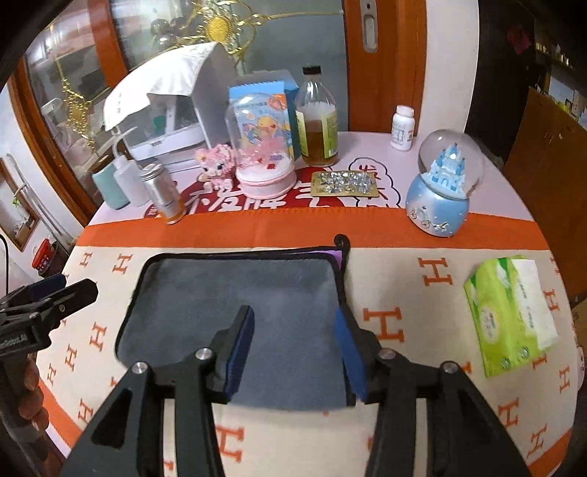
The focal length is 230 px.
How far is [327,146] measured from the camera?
0.376 metres

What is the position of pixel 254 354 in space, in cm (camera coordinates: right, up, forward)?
(-4.1, -10.8, 21.6)

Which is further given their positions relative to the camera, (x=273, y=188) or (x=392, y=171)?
(x=392, y=171)

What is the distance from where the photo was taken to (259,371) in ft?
0.669

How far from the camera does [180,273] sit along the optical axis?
0.291m

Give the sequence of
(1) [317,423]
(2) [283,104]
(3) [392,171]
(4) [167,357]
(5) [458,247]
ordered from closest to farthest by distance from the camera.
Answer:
(1) [317,423], (4) [167,357], (5) [458,247], (2) [283,104], (3) [392,171]

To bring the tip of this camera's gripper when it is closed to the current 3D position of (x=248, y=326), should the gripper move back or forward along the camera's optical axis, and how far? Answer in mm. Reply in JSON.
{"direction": "back", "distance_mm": 27}

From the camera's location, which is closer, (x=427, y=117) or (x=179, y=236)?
(x=179, y=236)

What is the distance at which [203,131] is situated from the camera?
401mm

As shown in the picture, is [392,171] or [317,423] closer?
[317,423]

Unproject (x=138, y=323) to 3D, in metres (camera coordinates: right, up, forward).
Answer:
(-0.210, -0.097, 0.239)

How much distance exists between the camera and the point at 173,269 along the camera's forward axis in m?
0.296

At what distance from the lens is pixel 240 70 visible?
42.2 cm

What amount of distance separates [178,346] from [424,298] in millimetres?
304

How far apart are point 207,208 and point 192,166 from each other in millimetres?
191

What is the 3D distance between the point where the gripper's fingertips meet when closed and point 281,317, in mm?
119

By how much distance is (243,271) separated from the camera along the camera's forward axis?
283 mm

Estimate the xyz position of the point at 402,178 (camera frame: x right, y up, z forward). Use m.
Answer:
(0.208, 0.142, 0.380)

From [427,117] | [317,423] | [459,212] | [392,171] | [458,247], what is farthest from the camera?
[427,117]

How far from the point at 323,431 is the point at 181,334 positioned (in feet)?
0.640

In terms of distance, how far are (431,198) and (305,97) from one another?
10.24 inches

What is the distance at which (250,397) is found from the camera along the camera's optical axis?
0.186 meters

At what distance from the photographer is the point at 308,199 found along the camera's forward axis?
0.367 metres

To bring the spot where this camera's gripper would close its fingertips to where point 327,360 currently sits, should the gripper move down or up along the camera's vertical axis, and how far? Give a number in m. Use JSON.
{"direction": "down", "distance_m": 0.070}

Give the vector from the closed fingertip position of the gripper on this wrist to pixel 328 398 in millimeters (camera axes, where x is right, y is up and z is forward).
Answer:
(31, -99, 44)

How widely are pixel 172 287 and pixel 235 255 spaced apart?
102 mm

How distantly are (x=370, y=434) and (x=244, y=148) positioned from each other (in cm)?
43.1
